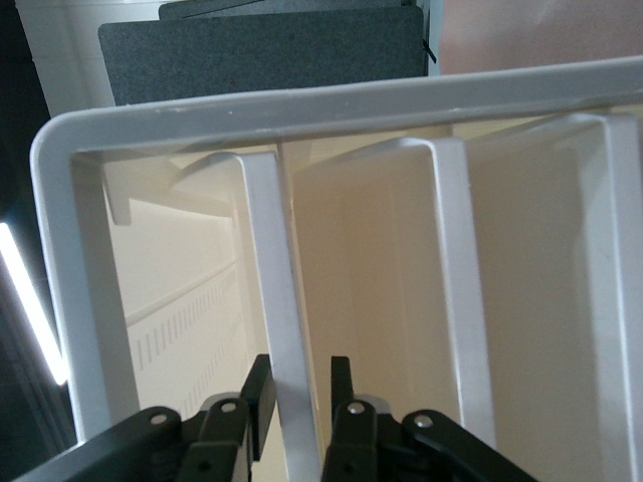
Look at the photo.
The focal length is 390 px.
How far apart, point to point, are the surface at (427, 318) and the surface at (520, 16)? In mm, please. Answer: Roughly 318 millimeters
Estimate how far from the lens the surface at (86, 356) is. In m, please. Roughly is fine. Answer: Roughly 0.13 meters
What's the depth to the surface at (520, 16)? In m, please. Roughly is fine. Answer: Roughly 0.34 meters
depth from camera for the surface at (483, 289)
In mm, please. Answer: Roughly 213 millimeters
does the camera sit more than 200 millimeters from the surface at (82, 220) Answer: Nope
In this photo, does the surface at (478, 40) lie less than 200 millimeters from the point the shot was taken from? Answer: Nope
